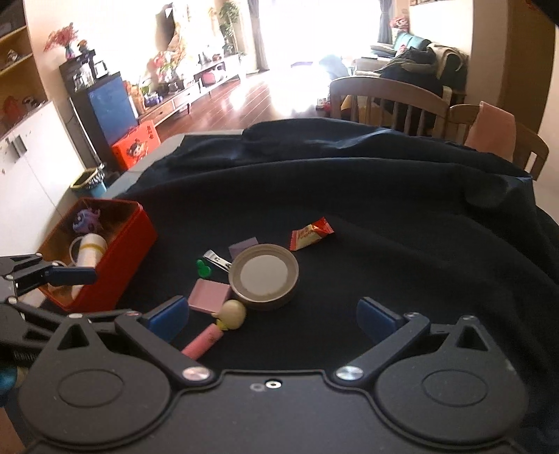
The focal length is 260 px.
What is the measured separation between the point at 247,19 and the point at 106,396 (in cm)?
495.3

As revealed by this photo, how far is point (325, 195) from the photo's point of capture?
1.175 ft

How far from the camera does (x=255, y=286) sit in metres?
0.274

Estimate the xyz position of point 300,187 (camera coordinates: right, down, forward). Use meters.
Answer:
(0.037, -0.073, 0.361)

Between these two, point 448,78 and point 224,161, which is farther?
point 448,78

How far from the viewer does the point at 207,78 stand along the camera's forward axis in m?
3.104

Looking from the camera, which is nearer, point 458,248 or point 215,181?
point 458,248

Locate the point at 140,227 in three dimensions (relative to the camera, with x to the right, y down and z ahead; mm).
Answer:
(-188, -16, 332)

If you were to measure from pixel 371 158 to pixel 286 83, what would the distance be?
12.262 ft

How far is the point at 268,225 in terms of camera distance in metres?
0.353

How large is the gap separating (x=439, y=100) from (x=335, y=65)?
173.3 cm

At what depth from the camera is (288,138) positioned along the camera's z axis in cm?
44.7

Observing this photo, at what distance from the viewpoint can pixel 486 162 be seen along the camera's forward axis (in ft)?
0.961

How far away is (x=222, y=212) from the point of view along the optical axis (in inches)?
14.95

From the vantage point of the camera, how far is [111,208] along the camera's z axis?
366 millimetres

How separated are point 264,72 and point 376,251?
4.711 metres

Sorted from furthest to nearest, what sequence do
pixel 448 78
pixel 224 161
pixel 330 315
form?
pixel 448 78
pixel 224 161
pixel 330 315
